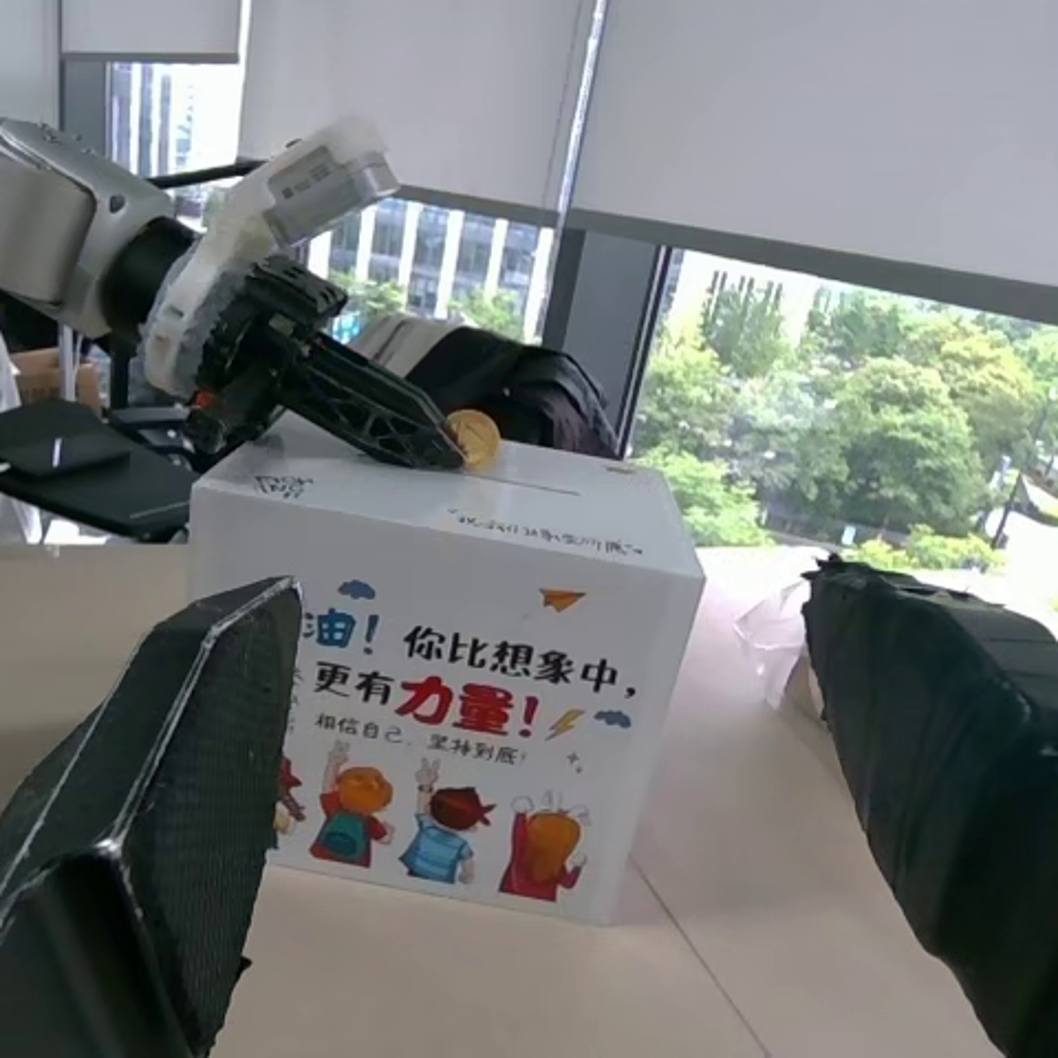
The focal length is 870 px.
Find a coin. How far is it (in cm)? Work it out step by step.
Location: (474, 430)
Edges: (467, 411), (489, 464)
Size in the image = sqrt((489 - 467)**2 + (464 - 411)**2) = 57 px
Real size ~ 2.3 cm
Depth = focal length * real size / size in the image = 870 * 2.3 / 57 = 35.1 cm
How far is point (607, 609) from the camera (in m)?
0.28
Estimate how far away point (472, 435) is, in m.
0.35
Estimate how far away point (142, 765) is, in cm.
6.4
